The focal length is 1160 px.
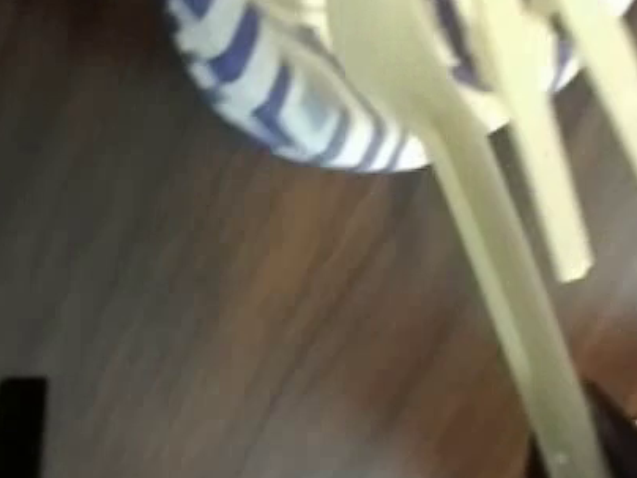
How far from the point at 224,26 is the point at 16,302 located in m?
0.08

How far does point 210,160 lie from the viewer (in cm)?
26.7

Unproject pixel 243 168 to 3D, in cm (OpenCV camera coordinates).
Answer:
(-1.8, -1.7, 27.6)

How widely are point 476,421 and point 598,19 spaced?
17.3 cm

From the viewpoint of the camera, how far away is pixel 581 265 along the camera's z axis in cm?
27.5

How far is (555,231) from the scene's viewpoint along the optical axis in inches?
10.63

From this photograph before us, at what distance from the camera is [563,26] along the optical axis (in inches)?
10.75

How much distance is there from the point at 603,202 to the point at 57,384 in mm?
205

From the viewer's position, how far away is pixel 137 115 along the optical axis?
0.25 metres

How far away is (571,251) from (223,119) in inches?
3.23

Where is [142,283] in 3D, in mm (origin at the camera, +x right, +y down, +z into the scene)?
(-41, 10, 268)

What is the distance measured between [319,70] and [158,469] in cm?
12.4

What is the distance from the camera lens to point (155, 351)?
28.0cm

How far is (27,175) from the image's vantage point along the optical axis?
23.2 cm

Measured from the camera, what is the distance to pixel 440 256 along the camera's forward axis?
34.6 centimetres

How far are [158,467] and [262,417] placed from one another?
36 mm

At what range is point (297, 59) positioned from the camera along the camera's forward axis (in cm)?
21.8

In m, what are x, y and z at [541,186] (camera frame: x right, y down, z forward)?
(0.046, -0.011, 0.265)
